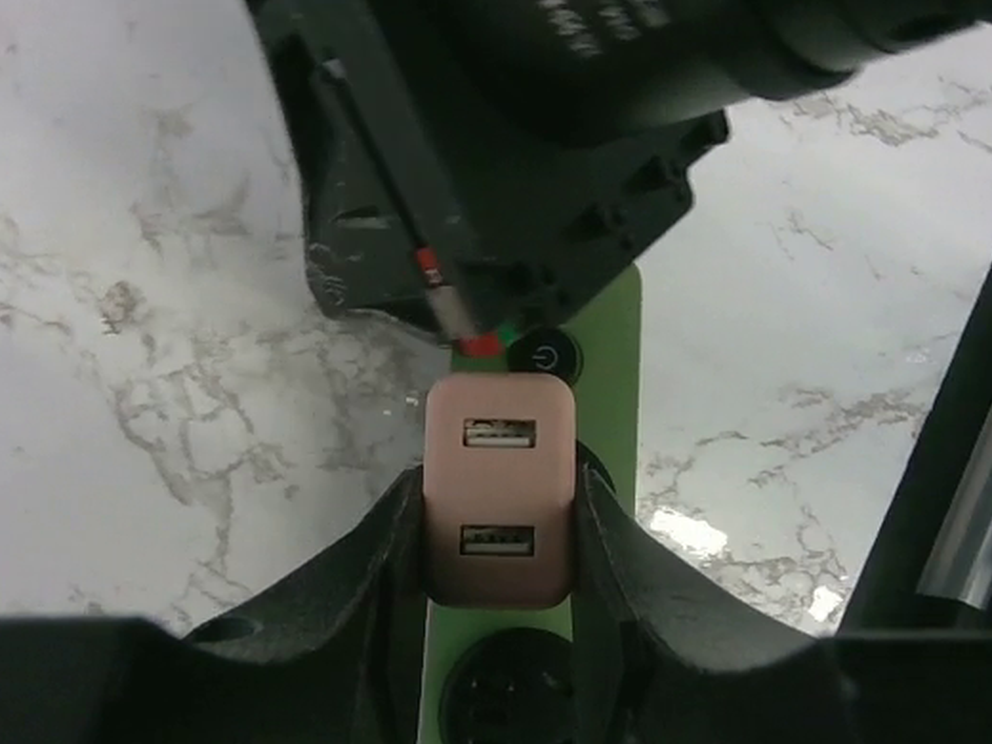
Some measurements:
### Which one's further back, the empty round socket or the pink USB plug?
empty round socket

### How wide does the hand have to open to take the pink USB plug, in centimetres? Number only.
2.5

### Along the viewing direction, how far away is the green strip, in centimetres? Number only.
17.5

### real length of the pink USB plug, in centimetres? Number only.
3.9

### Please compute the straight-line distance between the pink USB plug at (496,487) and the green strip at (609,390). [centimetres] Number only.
5.9

